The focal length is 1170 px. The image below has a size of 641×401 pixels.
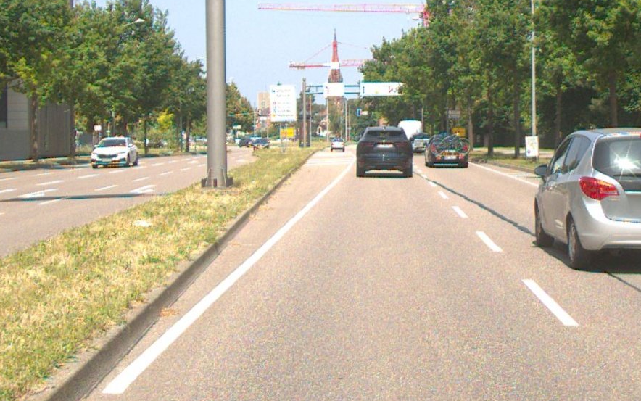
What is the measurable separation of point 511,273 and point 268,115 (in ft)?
189

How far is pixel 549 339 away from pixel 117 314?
3.23 m

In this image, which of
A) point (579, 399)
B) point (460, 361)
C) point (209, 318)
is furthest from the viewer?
point (209, 318)

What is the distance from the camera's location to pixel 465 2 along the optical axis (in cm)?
6522

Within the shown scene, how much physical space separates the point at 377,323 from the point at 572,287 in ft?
10.1

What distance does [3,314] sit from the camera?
839 cm

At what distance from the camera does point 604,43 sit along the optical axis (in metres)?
35.2

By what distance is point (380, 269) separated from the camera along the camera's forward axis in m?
13.3

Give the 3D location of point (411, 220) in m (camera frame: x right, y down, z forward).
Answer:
(1.58, 0.32, 20.41)

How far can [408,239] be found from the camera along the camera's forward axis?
1696cm

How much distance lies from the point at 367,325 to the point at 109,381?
2.68 metres

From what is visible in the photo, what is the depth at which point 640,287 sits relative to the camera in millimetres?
11901

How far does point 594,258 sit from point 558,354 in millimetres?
4611

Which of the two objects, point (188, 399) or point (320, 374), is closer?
point (188, 399)

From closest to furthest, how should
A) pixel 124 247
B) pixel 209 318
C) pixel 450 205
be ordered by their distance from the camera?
pixel 209 318, pixel 124 247, pixel 450 205

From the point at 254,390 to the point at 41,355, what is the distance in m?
1.25

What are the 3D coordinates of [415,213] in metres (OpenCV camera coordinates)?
(1.77, 0.23, 21.85)

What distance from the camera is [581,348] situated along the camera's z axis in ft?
28.0

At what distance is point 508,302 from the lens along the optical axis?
35.2ft

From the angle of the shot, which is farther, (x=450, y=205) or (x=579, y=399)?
(x=450, y=205)

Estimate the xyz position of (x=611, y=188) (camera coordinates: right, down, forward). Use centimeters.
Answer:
(314, -12, 1251)

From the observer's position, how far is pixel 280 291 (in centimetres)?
1140

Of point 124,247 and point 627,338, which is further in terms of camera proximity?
point 124,247
